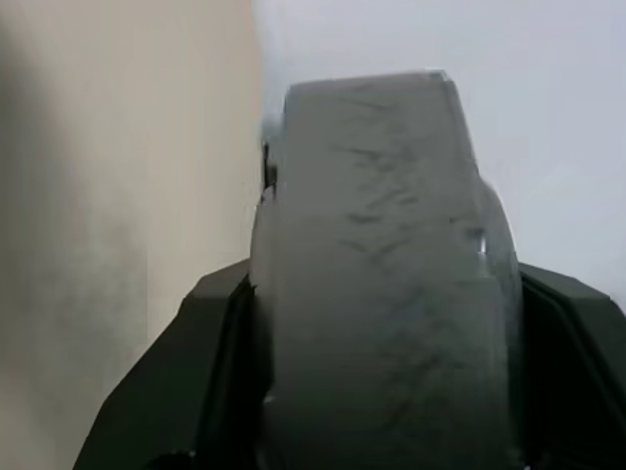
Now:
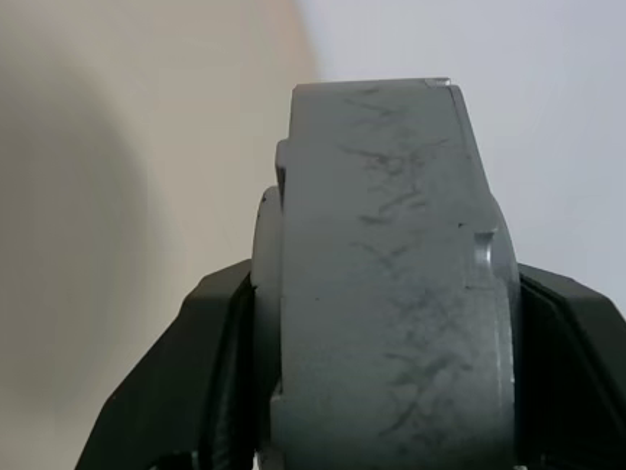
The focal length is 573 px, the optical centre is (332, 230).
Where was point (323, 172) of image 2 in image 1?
moved
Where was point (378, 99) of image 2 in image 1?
moved
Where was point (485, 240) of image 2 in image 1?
moved
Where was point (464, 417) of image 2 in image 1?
moved
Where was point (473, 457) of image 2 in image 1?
on the gripper
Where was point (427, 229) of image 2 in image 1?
moved
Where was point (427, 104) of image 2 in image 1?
moved
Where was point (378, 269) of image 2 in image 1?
moved
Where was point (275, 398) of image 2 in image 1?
on the gripper
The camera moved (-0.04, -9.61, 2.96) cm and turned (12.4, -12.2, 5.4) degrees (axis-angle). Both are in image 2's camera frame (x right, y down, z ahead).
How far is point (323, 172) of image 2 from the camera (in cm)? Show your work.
In image 1: it moved, so can't triangulate
Estimated depth ≈ 8.4 cm
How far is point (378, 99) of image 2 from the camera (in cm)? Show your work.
In image 1: it moved, so can't triangulate
Estimated depth ≈ 9.7 cm
